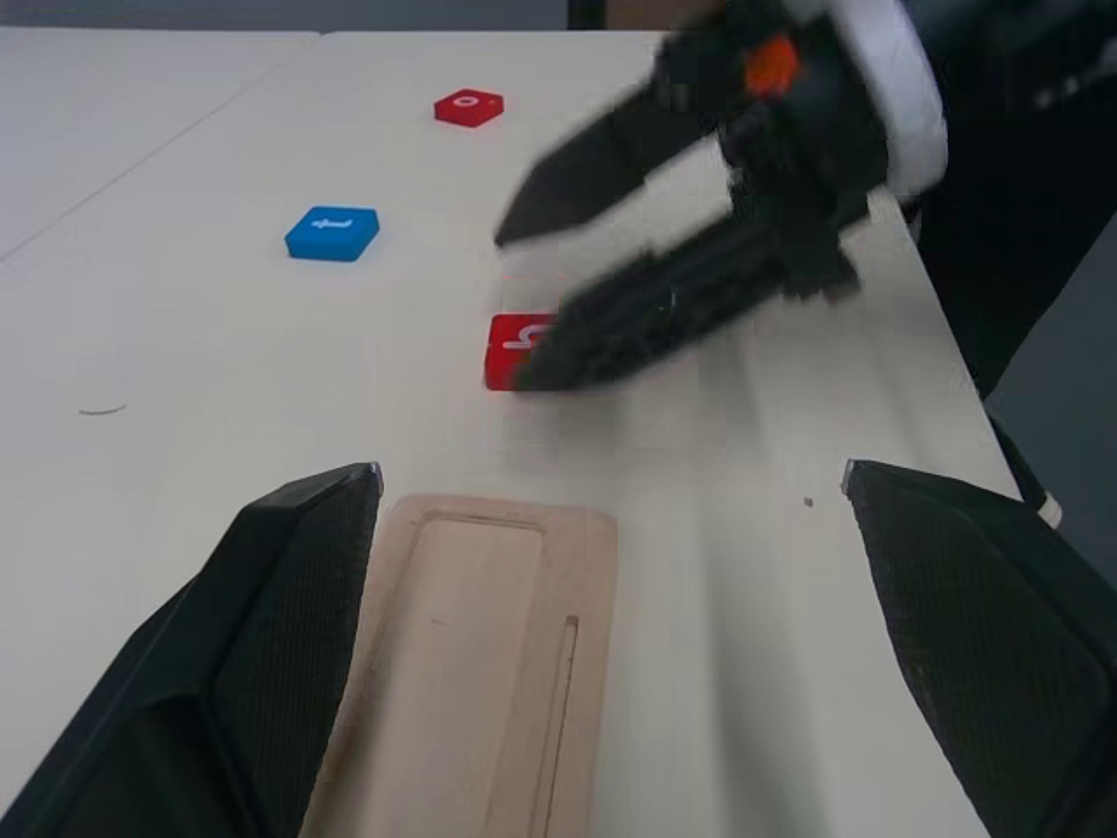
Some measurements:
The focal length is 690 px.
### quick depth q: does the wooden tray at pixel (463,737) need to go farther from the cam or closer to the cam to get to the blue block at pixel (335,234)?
Farther

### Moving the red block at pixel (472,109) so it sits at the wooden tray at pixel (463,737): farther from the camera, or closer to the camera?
Closer

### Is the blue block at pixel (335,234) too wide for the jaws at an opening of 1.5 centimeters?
Yep

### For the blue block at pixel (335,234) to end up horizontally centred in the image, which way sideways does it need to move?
Right

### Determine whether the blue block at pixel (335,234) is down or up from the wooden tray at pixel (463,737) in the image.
Up

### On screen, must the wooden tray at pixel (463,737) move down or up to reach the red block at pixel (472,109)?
Up

